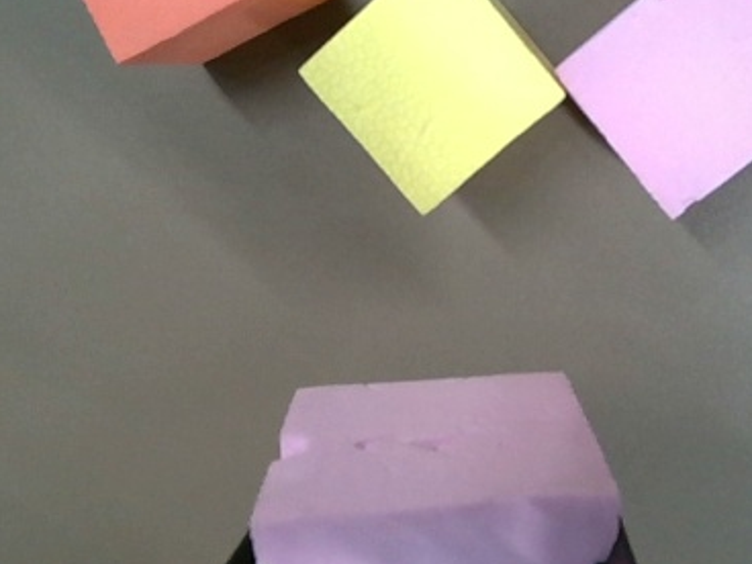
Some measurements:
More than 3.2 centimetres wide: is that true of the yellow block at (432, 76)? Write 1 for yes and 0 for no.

1

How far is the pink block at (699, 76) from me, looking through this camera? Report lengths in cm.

About 23.8 centimetres from the camera.

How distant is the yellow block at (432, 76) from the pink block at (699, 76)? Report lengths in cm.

I get 8.1 centimetres.

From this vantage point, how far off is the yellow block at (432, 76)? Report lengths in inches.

Approximately 9.5 inches.

